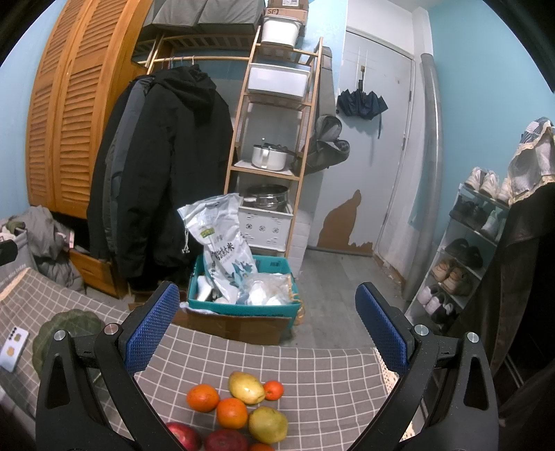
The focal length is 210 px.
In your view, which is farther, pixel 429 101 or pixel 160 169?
pixel 429 101

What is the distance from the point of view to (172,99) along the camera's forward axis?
1.897 ft

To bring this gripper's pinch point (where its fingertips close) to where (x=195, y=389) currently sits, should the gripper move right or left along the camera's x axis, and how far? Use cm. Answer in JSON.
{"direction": "left", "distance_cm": 12.8}

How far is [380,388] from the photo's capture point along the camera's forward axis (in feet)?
1.070

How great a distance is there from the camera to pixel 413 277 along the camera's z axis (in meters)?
1.215

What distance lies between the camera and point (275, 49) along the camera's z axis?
0.731 m

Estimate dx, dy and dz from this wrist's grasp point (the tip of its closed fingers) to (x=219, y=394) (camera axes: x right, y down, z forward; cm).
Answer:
(-9.8, 30.1, 18.9)

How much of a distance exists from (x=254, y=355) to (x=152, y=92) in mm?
824

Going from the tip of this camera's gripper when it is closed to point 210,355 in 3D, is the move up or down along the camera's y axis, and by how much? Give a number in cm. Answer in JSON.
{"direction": "down", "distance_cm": 25.3}

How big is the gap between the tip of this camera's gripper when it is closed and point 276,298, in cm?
56.3

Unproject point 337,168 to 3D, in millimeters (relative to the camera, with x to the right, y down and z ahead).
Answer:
(536, -436, 1570)

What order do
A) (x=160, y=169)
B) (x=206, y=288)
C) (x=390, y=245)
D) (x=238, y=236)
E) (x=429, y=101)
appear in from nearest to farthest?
1. (x=160, y=169)
2. (x=206, y=288)
3. (x=238, y=236)
4. (x=429, y=101)
5. (x=390, y=245)

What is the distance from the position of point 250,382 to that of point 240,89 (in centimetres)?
118.6

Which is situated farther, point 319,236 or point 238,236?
point 319,236

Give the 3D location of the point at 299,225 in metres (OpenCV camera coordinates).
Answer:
(0.180, 0.007, 1.223)

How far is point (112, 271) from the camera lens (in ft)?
2.585

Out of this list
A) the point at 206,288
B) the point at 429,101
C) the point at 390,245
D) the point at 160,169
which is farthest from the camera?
the point at 390,245

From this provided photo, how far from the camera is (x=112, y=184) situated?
56.4 cm

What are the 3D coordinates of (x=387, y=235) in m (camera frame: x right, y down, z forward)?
(1.061, 0.094, 1.697)

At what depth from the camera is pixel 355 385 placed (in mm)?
351

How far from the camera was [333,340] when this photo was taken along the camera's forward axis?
0.910m

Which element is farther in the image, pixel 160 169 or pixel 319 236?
pixel 319 236

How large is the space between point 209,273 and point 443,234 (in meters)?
1.432

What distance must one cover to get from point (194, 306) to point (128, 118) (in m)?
0.654

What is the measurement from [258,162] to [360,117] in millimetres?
1107

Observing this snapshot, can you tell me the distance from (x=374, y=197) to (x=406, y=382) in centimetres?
184.6

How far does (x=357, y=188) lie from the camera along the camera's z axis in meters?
1.626
